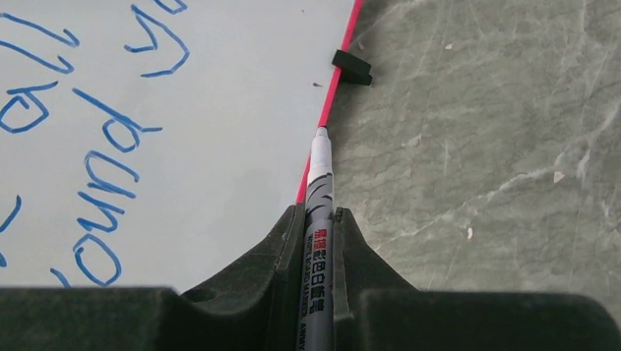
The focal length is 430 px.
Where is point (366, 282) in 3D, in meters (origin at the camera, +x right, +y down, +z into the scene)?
(0.011, 0.021, 0.082)

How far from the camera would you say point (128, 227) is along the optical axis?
1.060ft

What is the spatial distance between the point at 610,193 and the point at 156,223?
0.323 meters

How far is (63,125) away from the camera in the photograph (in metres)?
0.320

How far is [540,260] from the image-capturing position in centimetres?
28.7

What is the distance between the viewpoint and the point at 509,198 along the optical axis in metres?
0.304

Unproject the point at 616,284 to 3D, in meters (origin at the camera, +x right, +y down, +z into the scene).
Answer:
(0.200, 0.072, 0.267)

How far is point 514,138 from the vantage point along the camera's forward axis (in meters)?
0.310

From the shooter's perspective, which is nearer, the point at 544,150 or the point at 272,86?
the point at 544,150

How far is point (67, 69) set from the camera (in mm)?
322

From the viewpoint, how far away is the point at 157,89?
1.079 ft

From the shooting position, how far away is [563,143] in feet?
0.972

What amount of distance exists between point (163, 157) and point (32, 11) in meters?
0.142

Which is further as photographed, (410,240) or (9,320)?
(410,240)

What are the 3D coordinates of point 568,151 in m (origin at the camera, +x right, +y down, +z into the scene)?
(0.185, -0.017, 0.294)

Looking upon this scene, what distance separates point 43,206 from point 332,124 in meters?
0.227

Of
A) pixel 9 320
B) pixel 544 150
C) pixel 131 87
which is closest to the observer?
pixel 9 320

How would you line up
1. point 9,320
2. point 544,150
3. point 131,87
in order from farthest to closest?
1. point 131,87
2. point 544,150
3. point 9,320

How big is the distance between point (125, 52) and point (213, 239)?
0.511ft

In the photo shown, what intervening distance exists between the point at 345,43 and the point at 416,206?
146 mm

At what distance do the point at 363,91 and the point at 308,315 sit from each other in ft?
0.951

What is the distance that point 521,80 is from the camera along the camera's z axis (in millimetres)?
317
